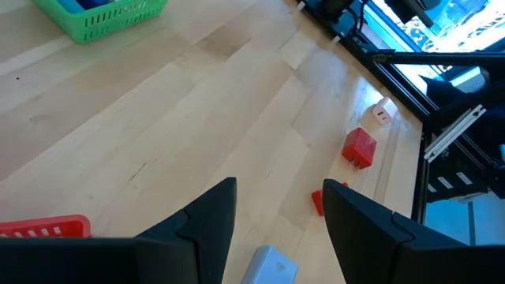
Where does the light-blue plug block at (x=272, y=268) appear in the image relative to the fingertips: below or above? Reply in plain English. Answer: The light-blue plug block at (x=272, y=268) appears below the fingertips in the image.
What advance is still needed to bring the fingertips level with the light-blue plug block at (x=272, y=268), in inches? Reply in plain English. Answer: 4.4 inches in the pointing direction.
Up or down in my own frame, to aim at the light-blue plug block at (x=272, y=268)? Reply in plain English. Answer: Head down to aim at the light-blue plug block at (x=272, y=268).
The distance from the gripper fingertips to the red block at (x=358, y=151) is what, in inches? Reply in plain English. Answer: About 13.4 inches from the red block at (x=358, y=151).
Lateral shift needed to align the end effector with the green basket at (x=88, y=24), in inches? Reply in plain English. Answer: For the green basket at (x=88, y=24): 7.5 inches to the left.
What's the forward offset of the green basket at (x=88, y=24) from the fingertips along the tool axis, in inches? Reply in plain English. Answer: Approx. 8.0 inches.
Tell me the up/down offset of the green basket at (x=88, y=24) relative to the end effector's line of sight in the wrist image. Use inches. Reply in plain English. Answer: Target offset 3.3 inches up.
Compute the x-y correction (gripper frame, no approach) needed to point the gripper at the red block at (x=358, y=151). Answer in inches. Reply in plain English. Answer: The in-plane displacement from the gripper axis to the red block at (x=358, y=151) amounts to 6.2 inches to the right and 3.7 inches down.
